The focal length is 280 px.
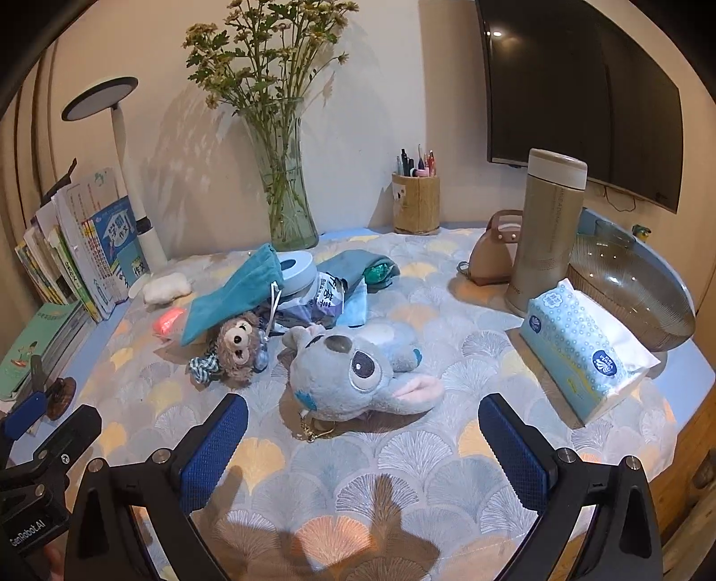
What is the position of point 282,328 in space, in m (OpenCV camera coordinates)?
(-0.087, 0.018, 0.303)

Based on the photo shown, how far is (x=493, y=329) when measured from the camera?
0.284m

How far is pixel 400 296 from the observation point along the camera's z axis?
1.121 feet

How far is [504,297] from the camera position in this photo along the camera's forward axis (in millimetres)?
326

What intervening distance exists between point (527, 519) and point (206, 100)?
0.725 m

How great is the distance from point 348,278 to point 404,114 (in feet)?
1.274

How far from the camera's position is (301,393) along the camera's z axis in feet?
0.617

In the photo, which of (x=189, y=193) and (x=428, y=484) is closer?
(x=428, y=484)

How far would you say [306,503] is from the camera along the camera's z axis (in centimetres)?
16.5

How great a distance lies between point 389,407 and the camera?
192 mm

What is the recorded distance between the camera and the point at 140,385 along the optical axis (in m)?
0.244

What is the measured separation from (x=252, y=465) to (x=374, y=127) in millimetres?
566

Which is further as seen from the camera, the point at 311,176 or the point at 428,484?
the point at 311,176

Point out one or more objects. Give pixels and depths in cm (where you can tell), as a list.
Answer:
- glass bowl [635,291]
- small brown bear [239,342]: 24.1 cm
- teal pouch [233,296]: 26.4 cm
- tissue pack [577,352]: 18.4 cm
- thermos [545,233]: 24.0 cm
- grey plush animal [353,375]: 18.8 cm

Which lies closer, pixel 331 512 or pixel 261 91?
pixel 331 512

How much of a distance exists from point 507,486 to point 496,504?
17mm

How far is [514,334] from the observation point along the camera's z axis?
0.274 meters

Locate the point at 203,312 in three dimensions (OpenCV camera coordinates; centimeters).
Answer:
(-17.2, 0.0, 26.9)
